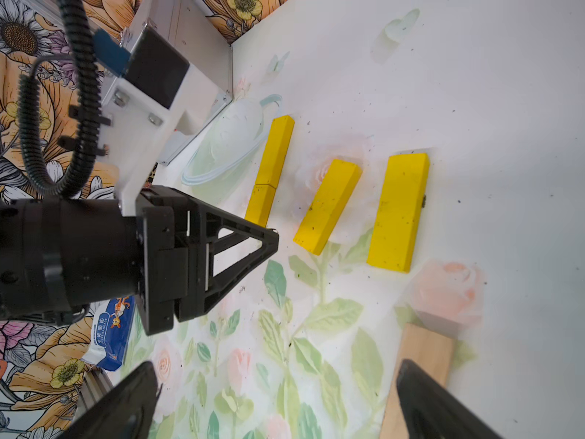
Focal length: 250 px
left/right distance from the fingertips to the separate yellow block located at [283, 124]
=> right: 0.3 inches
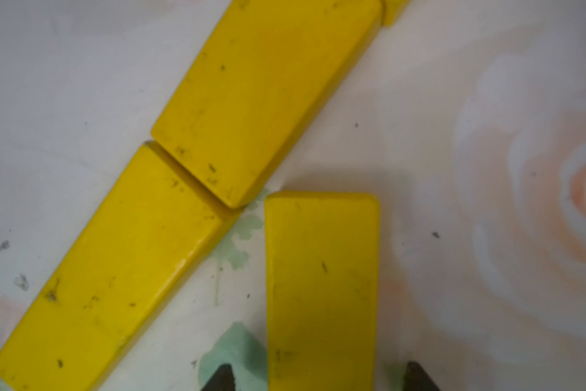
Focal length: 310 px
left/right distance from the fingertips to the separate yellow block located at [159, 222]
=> left: 1.8 inches
